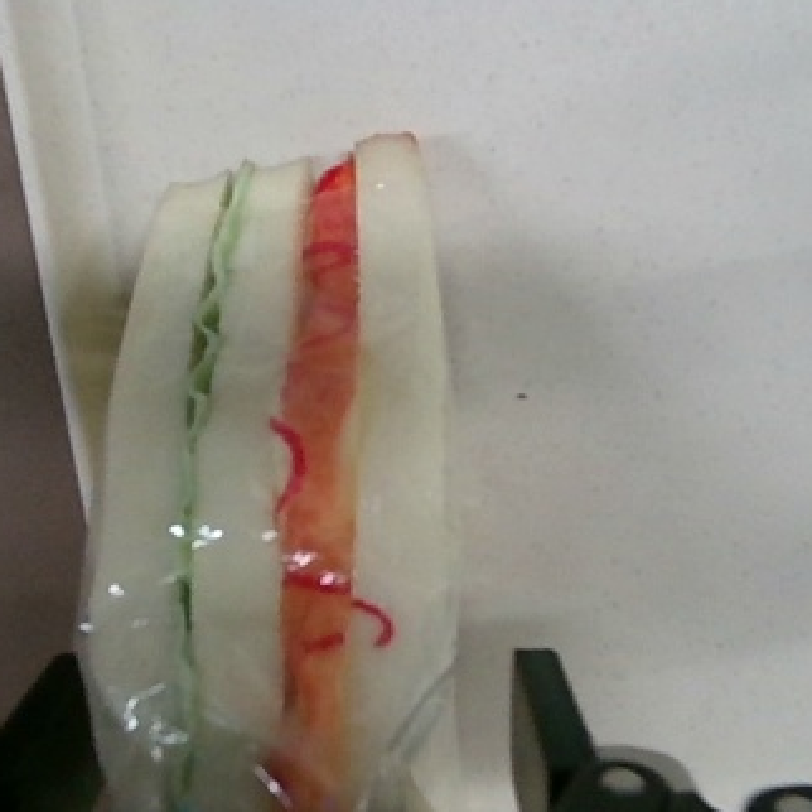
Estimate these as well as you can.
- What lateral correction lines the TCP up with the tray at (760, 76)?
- Right by 0.070 m
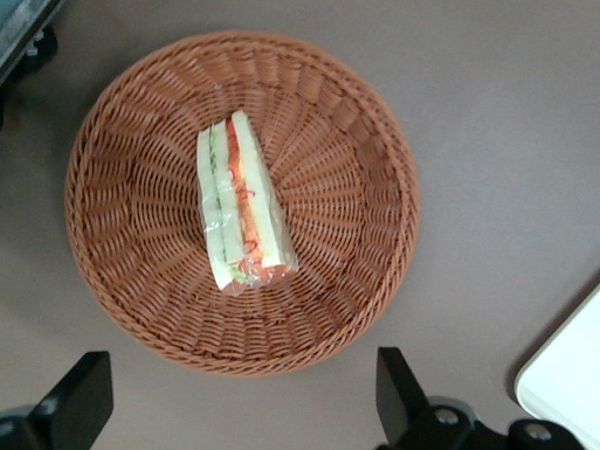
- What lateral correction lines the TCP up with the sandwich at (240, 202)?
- Left by 0.035 m
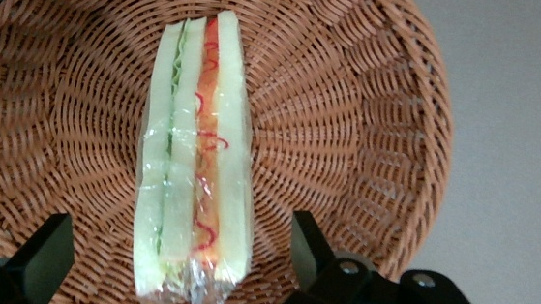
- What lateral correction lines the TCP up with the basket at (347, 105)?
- Right by 0.089 m
